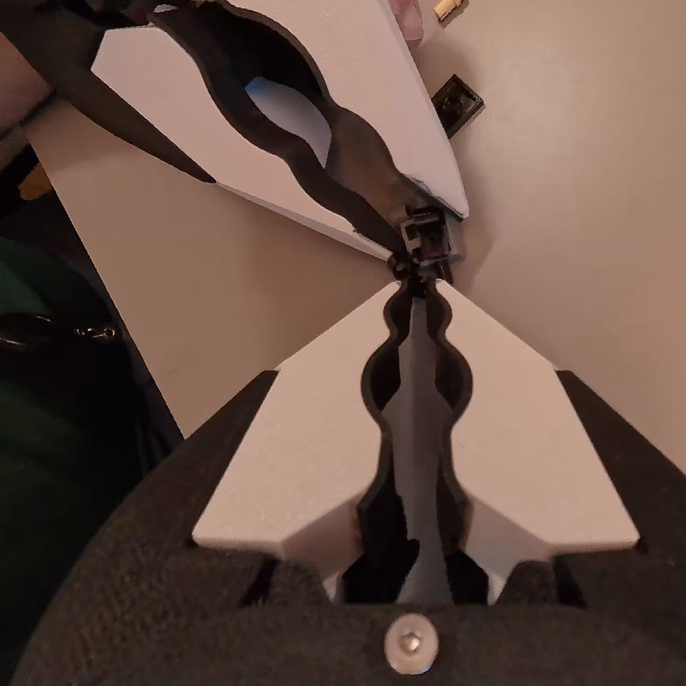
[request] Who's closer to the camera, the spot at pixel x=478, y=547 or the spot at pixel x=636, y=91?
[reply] the spot at pixel x=478, y=547
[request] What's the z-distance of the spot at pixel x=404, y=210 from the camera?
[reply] 16.3 centimeters
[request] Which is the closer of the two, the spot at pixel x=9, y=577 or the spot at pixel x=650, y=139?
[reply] the spot at pixel x=650, y=139
